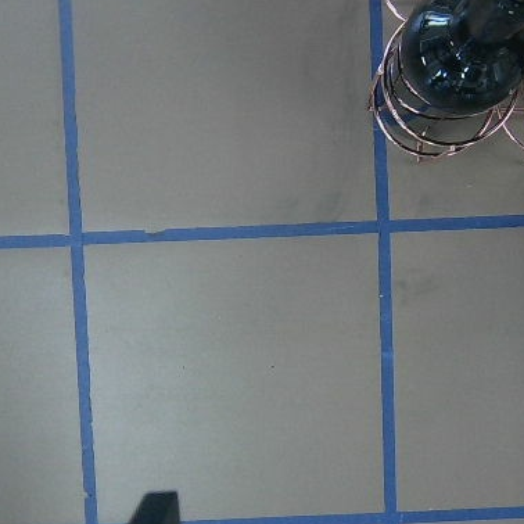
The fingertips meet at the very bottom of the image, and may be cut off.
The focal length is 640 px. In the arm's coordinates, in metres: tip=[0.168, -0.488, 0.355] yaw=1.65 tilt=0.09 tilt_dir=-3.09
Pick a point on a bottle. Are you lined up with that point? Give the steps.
Bottle: pixel (463, 57)
Where the gripper would land: (339, 337)
Gap right in the image ≈ 0.060 m
Gap up in the image ≈ 0.164 m
Image right, in the arm's axes = (cos(yaw), sin(yaw)) = (cos(1.65), sin(1.65)) = (-0.079, 0.997)
Image up, in the arm's axes = (-sin(yaw), cos(yaw)) = (-0.997, -0.079)
Move = gap right × image right + gap up × image up = 0.060 × (-0.079, 0.997) + 0.164 × (-0.997, -0.079) = (-0.168, 0.047) m
New position = tip + move = (0.168, -0.488) + (-0.168, 0.047) = (0.000, -0.441) m
Length of the move = √((-0.168)² + 0.047²) = 0.174 m
Lined up (within 0.02 m)? 0.174 ≥ 0.02, so no
